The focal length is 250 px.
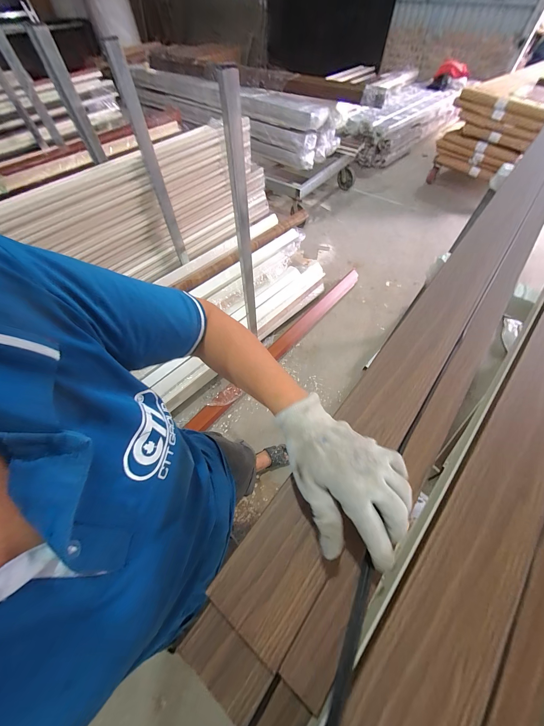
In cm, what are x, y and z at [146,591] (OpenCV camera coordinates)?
(-10.5, 19.0, 20.9)

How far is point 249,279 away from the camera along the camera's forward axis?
1.209 m

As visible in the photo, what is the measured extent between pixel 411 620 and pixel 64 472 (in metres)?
0.300

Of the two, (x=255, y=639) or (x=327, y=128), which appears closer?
(x=255, y=639)

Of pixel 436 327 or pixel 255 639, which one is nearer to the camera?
pixel 255 639

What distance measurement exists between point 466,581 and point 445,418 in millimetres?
165

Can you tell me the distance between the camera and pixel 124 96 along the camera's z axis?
94.9 centimetres

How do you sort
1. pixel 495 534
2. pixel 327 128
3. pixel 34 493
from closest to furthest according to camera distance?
1. pixel 34 493
2. pixel 495 534
3. pixel 327 128

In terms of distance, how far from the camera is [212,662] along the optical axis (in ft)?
0.744

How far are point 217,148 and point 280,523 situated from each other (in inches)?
65.07

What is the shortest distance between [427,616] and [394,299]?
2028 mm

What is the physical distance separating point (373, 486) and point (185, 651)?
230mm

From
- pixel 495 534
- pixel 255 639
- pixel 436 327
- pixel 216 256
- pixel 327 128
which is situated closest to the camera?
pixel 255 639

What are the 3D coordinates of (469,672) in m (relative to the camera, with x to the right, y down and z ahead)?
(0.157, 0.247, 0.200)

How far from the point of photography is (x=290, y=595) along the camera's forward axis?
0.228 metres

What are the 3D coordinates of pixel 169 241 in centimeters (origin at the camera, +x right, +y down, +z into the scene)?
(-56.7, -66.9, 138.4)

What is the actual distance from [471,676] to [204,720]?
118.3 cm

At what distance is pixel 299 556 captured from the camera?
24.3 centimetres

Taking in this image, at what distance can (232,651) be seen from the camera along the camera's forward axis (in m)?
0.231

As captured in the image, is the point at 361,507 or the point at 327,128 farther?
the point at 327,128

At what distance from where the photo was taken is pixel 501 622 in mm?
221

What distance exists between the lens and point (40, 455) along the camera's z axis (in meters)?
0.151

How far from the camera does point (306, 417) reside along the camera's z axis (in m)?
0.252
